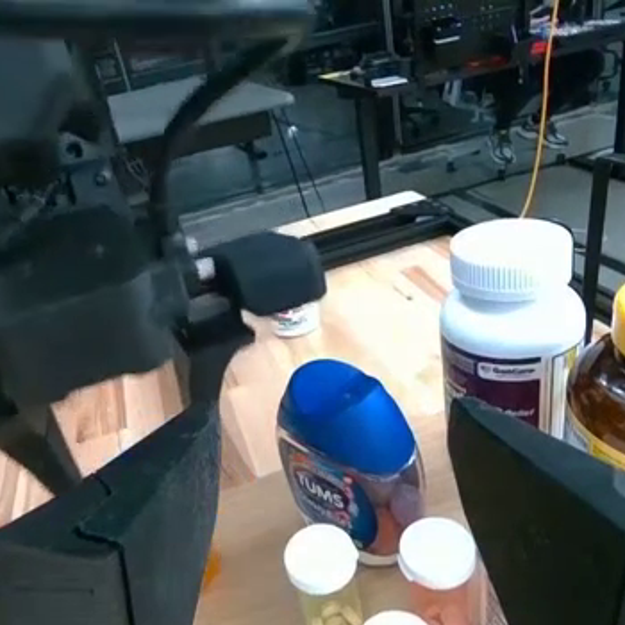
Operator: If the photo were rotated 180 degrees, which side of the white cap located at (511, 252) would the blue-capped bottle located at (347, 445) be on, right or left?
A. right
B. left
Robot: A.
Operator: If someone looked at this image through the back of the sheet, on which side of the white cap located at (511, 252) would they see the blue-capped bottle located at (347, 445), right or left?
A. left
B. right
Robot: B.
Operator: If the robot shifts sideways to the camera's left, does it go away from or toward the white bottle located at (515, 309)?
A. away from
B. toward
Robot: A.
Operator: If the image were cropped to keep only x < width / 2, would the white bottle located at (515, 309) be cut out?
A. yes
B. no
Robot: A.
